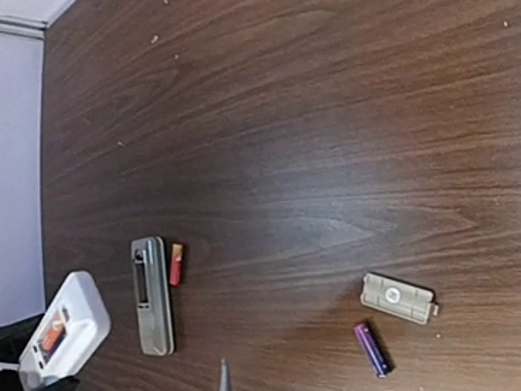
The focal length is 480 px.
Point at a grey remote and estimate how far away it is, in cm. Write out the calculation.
Location: (152, 296)
Opposite edges: (146, 237), (157, 354)
Span in the image = sqrt((157 - 146)^2 + (354 - 237)^2) = 118 px
Actual span ≈ 13.0 cm
Depth = focal length * actual span / span in the image = 480 * 13.0 / 118 = 52.9 cm
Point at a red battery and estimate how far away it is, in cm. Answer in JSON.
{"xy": [176, 264], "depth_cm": 50.8}
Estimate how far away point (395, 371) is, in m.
0.338
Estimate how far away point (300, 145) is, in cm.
39.3
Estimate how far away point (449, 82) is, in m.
0.295
